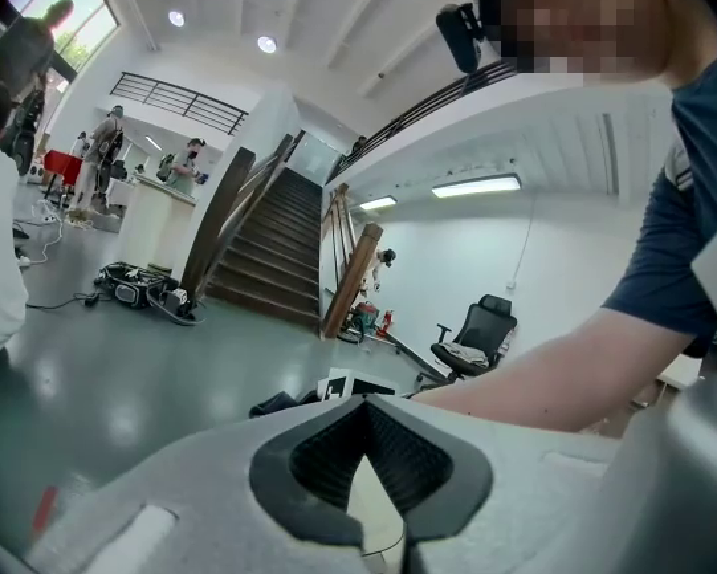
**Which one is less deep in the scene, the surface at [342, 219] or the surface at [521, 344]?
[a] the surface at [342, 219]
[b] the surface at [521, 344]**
b

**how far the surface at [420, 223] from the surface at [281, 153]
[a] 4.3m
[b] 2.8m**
b

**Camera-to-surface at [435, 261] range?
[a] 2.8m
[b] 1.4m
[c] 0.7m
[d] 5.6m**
a

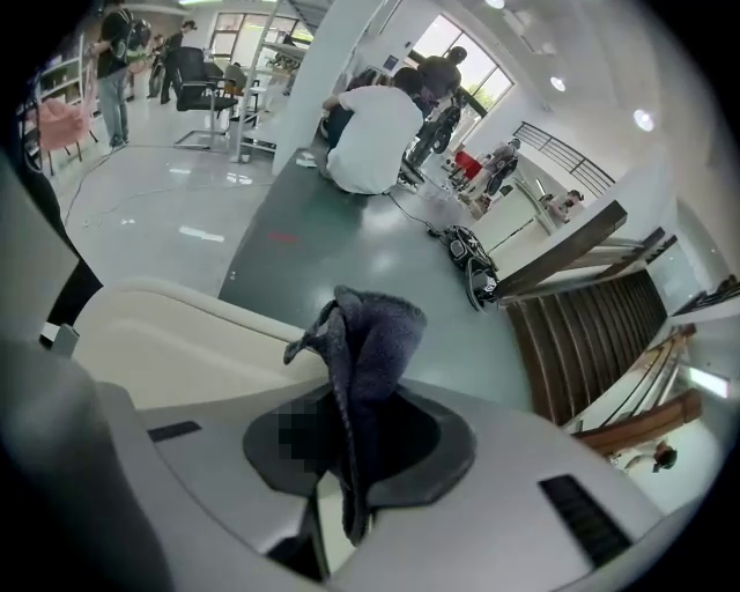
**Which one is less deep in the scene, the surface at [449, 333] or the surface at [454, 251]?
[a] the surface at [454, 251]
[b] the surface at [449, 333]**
b

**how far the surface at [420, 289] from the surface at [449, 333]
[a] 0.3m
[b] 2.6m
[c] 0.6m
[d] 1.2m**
a

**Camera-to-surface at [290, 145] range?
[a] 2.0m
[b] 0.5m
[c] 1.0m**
c

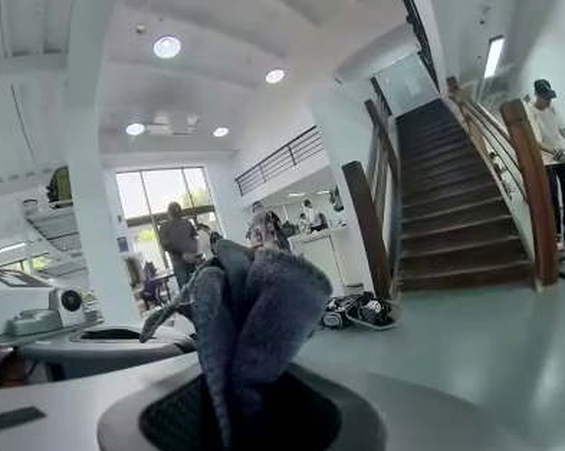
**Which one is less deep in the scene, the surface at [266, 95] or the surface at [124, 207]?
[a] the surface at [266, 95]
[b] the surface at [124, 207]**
b

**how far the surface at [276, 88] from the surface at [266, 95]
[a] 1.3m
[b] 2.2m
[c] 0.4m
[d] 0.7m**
c

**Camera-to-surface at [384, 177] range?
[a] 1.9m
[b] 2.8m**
b

